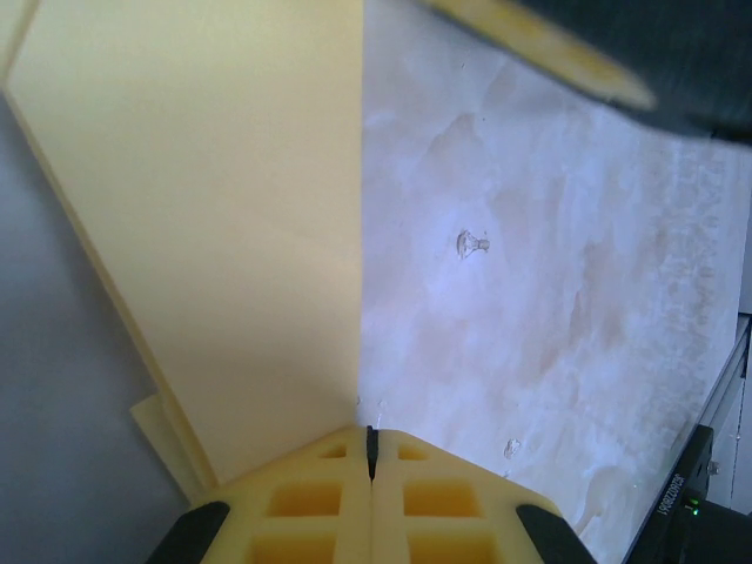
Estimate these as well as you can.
How far sideways, vertically and forward or back is the yellow paper sheet at [192, 128] from the tool tip, in m? Round it.
left by 0.03 m, up by 0.06 m, back by 0.00 m
